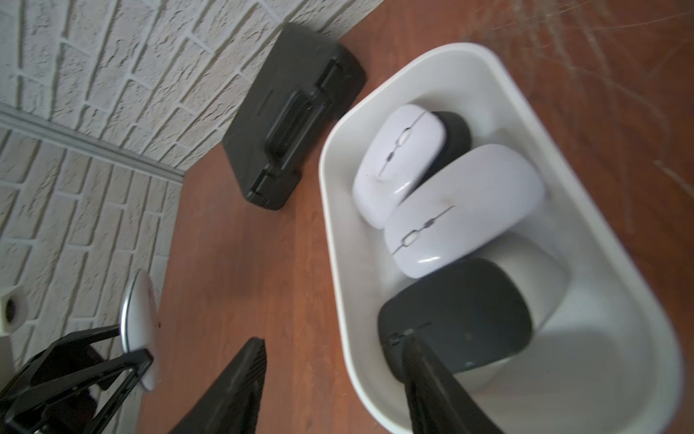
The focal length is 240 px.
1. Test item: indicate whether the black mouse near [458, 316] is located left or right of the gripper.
right
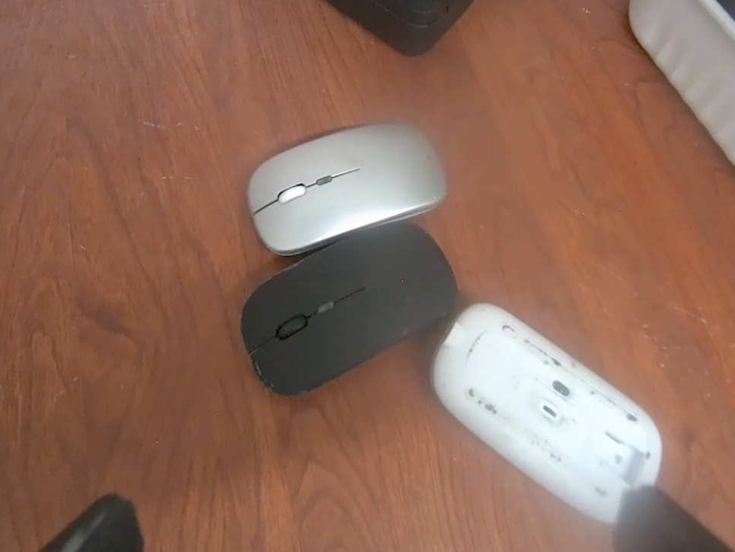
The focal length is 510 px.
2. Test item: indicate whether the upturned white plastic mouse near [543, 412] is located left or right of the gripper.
right
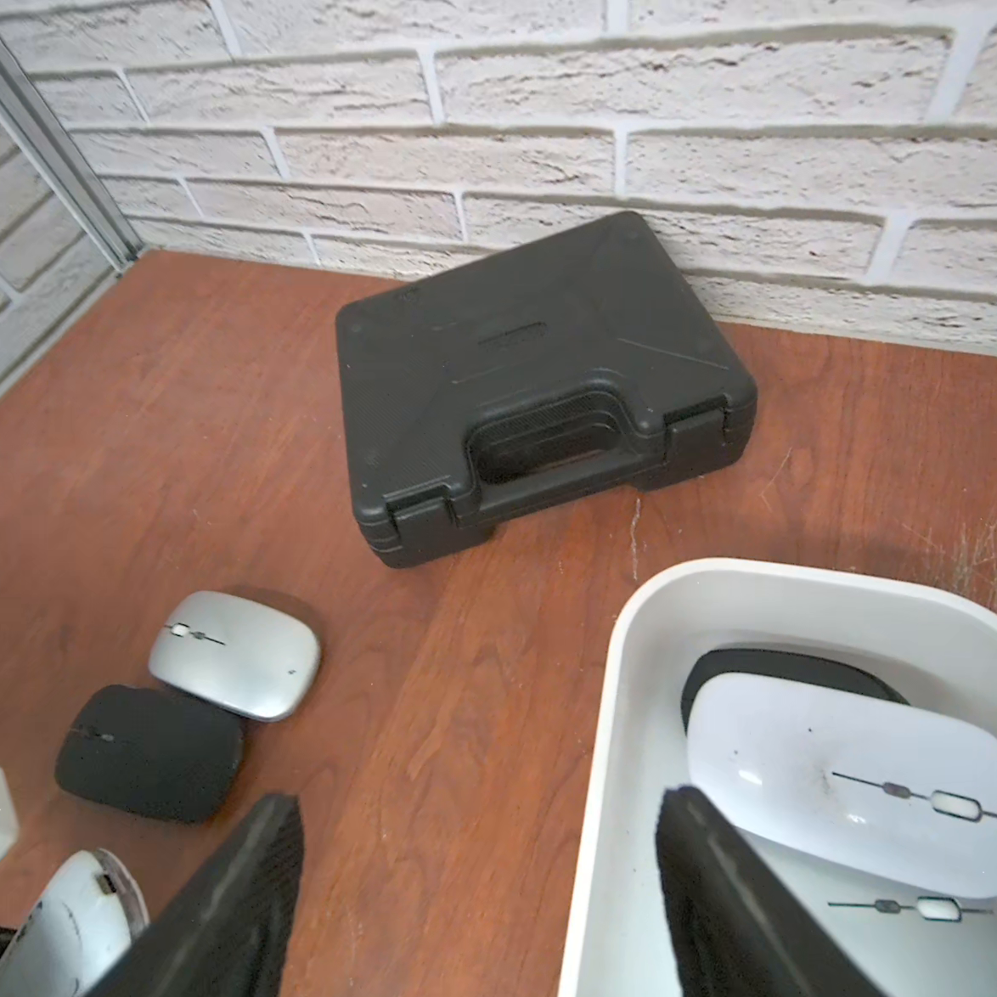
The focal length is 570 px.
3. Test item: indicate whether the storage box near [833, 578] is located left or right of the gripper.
right
